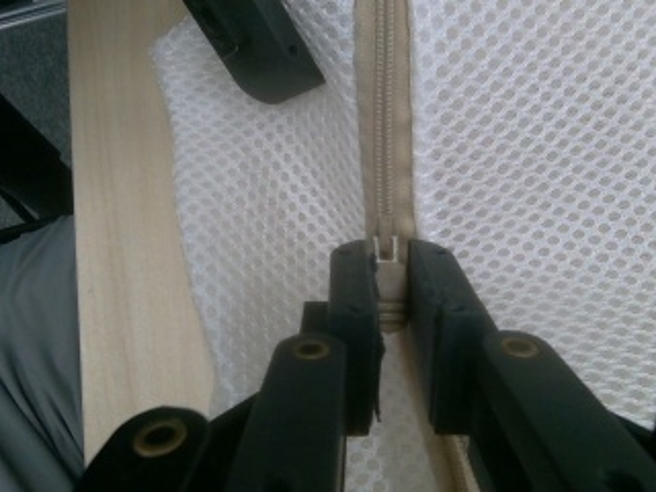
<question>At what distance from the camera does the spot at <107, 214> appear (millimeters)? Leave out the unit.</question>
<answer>155</answer>
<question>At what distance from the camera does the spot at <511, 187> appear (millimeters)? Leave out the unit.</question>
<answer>130</answer>
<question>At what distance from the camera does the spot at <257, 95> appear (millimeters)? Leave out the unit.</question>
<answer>130</answer>
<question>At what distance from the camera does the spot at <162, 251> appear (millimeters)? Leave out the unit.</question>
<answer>148</answer>
